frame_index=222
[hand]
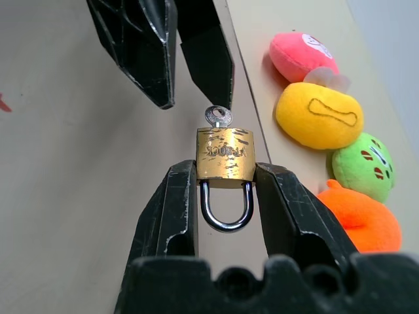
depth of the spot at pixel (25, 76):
0.165 meters
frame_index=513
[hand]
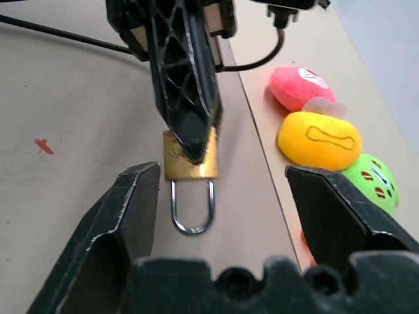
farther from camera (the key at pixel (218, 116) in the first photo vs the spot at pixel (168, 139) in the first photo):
the spot at pixel (168, 139) in the first photo
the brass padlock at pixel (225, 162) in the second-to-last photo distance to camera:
0.105 meters
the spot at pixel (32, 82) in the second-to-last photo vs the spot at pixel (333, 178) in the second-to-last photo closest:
the spot at pixel (32, 82) in the second-to-last photo
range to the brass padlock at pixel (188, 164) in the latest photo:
0.109 meters
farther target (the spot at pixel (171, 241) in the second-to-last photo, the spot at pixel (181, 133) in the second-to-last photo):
the spot at pixel (181, 133) in the second-to-last photo
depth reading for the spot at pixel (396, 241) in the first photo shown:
0.245 meters
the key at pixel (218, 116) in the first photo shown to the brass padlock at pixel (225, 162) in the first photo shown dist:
0.030 meters
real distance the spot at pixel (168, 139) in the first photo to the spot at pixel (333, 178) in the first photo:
0.208 meters
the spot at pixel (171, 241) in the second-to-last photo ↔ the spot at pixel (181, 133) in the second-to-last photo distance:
0.162 meters
